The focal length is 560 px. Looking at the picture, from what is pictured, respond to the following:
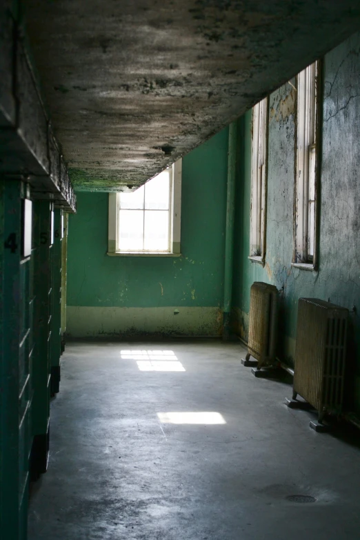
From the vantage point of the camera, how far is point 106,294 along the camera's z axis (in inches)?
338

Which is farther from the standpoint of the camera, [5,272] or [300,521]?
[300,521]

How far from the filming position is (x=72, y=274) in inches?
336

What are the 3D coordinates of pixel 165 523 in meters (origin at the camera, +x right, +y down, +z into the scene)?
(-0.07, 1.31, 2.92)

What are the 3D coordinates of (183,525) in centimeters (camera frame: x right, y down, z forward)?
(2, 132, 290)

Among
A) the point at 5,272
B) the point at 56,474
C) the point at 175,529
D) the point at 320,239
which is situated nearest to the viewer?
the point at 5,272

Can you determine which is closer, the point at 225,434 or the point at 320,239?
the point at 225,434

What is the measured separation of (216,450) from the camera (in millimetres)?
4020

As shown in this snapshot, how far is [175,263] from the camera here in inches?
343

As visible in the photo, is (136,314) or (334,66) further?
(136,314)

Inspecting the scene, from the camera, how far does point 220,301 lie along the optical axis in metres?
8.87

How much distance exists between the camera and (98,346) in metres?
7.99

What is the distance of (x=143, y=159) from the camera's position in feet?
13.3

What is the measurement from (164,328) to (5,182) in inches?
265

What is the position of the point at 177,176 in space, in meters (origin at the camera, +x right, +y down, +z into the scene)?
(-0.04, -1.43, 8.61)

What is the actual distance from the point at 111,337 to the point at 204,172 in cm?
292

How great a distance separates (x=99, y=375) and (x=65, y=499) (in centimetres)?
310

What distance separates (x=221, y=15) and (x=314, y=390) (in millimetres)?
3834

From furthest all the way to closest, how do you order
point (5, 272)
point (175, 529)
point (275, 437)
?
point (275, 437)
point (175, 529)
point (5, 272)

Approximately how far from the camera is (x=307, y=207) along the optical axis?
5.98 metres

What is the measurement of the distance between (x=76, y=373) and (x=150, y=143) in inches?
146

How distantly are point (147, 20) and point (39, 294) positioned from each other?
256 cm

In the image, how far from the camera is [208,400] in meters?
5.37
